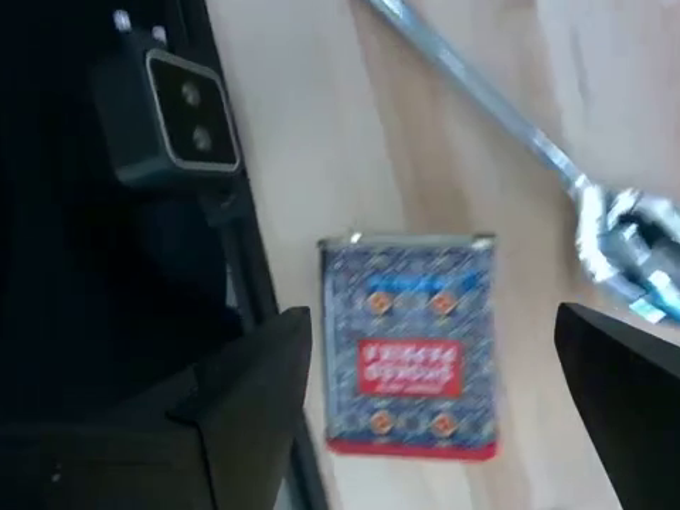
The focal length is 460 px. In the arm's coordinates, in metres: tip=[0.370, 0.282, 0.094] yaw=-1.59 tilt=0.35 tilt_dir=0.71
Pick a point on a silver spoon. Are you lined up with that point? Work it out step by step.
Silver spoon: pixel (645, 269)
Where the gripper would land: (465, 291)
Offset right in the image ≈ 0.065 m
Offset up in the image ≈ 0.006 m
Image right, in the arm's axes = (cos(yaw), sin(yaw)) = (cos(-1.59), sin(-1.59)) = (-0.019, -1.000)
Image up, in the arm's axes = (-sin(yaw), cos(yaw)) = (1.000, -0.019)
Move = offset right × image right + offset up × image up = 0.065 × (-0.019, -1.000) + 0.006 × (1.000, -0.019) = (0.005, -0.065) m
New position = tip + move = (0.370, 0.282) + (0.005, -0.065) = (0.375, 0.217) m
Length of the move = √(0.005² + (-0.065)²) = 0.065 m
Lined up (within 0.02 m)? 0.065 ≥ 0.02, so no
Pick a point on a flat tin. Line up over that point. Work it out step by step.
Flat tin: pixel (410, 347)
Where the gripper would land: (465, 291)
Offset right in the image ≈ -0.019 m
Offset up in the image ≈ -0.020 m
Image right, in the arm's axes = (cos(yaw), sin(yaw)) = (cos(-1.59), sin(-1.59)) = (-0.019, -1.000)
Image up, in the arm's axes = (-sin(yaw), cos(yaw)) = (1.000, -0.019)
Move = offset right × image right + offset up × image up = -0.019 × (-0.019, -1.000) + (-0.020) × (1.000, -0.019) = (-0.020, 0.019) m
New position = tip + move = (0.370, 0.282) + (-0.020, 0.019) = (0.350, 0.301) m
Length of the move = √((-0.020)² + 0.019²) = 0.028 m
Lined up before the move (within 0.02 m)? 0.028 ≥ 0.02, so no
